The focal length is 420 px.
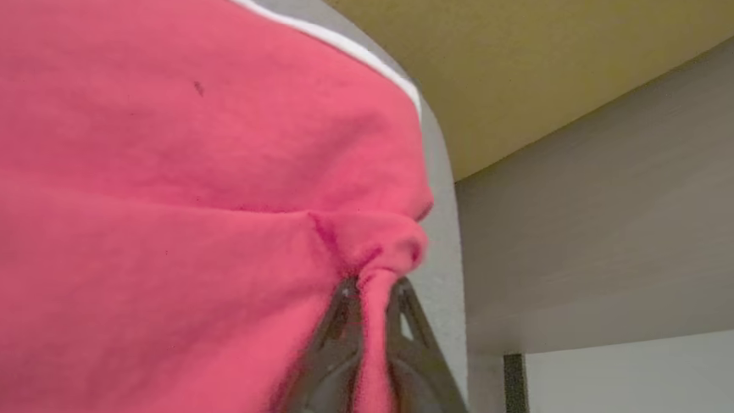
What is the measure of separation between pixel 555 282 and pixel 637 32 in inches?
9.76

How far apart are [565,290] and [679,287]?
101 millimetres

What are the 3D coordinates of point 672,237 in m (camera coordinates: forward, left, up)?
(0.378, -0.281, -0.029)

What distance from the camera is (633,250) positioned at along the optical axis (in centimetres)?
40.0

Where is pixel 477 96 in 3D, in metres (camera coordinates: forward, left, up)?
(0.399, -0.102, 0.101)

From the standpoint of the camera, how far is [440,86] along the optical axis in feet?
1.28

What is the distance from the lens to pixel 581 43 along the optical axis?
34.9cm

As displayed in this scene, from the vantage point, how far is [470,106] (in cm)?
41.1

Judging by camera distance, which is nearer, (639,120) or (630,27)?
(630,27)

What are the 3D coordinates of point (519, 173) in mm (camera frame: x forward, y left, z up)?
(520, -187, 40)

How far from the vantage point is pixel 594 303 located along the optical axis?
428mm

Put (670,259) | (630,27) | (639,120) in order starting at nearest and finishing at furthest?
1. (630,27)
2. (670,259)
3. (639,120)

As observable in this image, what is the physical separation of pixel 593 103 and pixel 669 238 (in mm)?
145

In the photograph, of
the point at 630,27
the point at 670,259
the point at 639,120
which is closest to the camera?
the point at 630,27

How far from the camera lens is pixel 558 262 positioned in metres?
0.46

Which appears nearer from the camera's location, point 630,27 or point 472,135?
point 630,27

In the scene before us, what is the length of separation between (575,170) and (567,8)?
0.636ft

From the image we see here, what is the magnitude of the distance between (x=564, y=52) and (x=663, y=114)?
136 mm

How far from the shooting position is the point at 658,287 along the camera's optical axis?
1.261 feet

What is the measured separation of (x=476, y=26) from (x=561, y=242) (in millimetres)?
250

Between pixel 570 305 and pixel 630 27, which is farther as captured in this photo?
pixel 570 305

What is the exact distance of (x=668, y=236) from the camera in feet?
1.25

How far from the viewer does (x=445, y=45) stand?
0.36 metres
